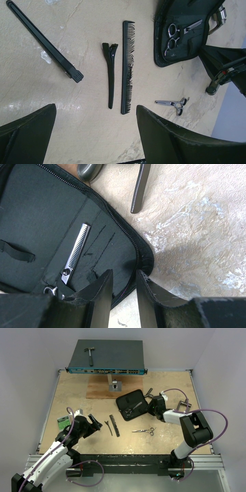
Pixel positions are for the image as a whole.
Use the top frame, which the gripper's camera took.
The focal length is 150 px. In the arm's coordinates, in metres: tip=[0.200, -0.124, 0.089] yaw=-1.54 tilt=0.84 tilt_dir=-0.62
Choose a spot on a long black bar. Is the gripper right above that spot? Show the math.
Long black bar: pixel (45, 42)
Going straight down, the gripper lands at: (65, 90)
Gap right in the picture ≈ -0.027 m
Gap up in the picture ≈ 0.065 m
Picture right, in the arm's axes = (cos(yaw), sin(yaw)) = (cos(-1.54), sin(-1.54)) = (0.031, -1.000)
Picture up, in the arm's axes = (-sin(yaw), cos(yaw)) = (1.000, 0.031)
Move = gap right × picture right + gap up × picture up = -0.027 × (0.031, -1.000) + 0.065 × (1.000, 0.031) = (0.064, 0.029) m
New position = tip + move = (0.200, -0.124) + (0.064, 0.029) = (0.264, -0.095) m
Distance to move = √(0.064² + 0.029²) = 0.070 m
Lined up (within 0.02 m)? 0.070 ≥ 0.02, so no
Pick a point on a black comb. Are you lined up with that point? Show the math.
Black comb: pixel (127, 68)
Going straight down, the gripper lands at: (65, 90)
Gap right in the picture ≈ 0.115 m
Gap up in the picture ≈ 0.026 m
Picture right, in the arm's axes = (cos(yaw), sin(yaw)) = (cos(-1.54), sin(-1.54)) = (0.031, -1.000)
Picture up, in the arm's axes = (-sin(yaw), cos(yaw)) = (1.000, 0.031)
Move = gap right × picture right + gap up × picture up = 0.115 × (0.031, -1.000) + 0.026 × (1.000, 0.031) = (0.030, -0.114) m
New position = tip + move = (0.200, -0.124) + (0.030, -0.114) = (0.230, -0.238) m
Distance to move = √(0.030² + (-0.114)²) = 0.118 m
Lined up (within 0.02 m)? 0.118 ≥ 0.02, so no
